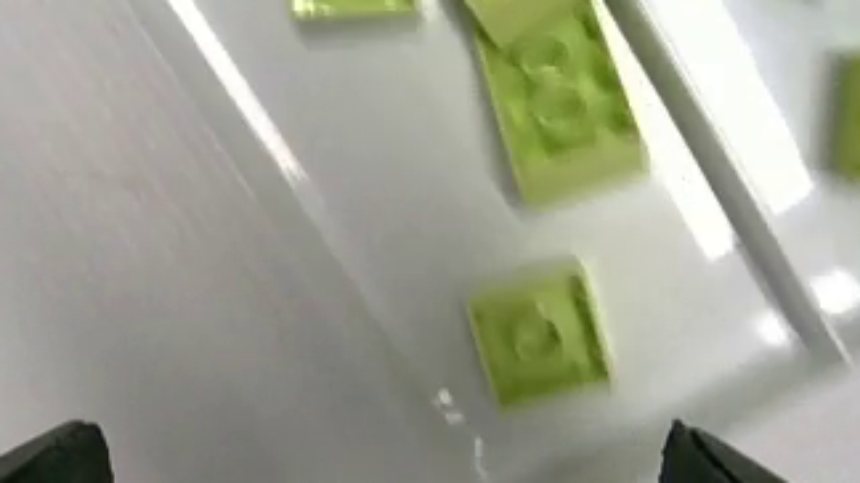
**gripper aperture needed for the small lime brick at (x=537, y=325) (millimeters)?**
32 mm

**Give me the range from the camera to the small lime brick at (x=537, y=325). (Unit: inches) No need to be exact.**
11 in

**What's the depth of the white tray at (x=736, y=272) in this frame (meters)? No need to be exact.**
0.29 m

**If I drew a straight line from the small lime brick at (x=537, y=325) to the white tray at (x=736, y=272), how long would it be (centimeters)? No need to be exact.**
6 cm

